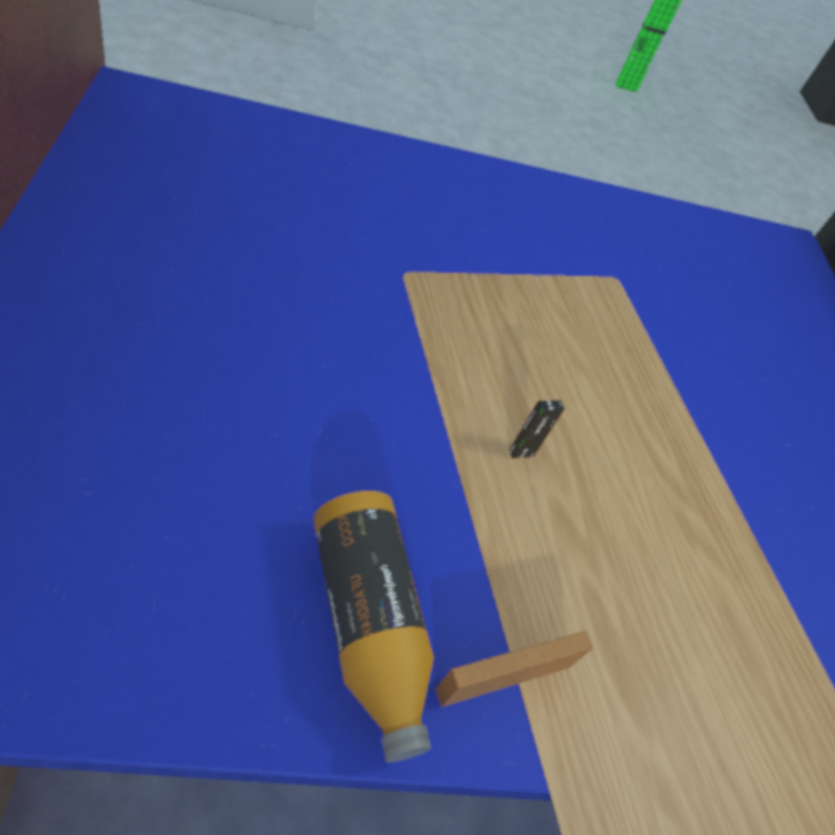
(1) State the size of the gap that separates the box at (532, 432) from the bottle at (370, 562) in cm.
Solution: 14 cm.
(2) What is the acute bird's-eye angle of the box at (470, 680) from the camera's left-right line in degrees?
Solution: 18°.
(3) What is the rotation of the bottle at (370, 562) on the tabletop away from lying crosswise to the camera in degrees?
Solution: 75°.
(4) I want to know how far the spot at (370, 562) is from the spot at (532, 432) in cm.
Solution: 20 cm.
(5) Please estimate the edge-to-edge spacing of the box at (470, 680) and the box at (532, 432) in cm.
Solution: 18 cm.
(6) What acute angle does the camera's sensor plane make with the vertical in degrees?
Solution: 51°.
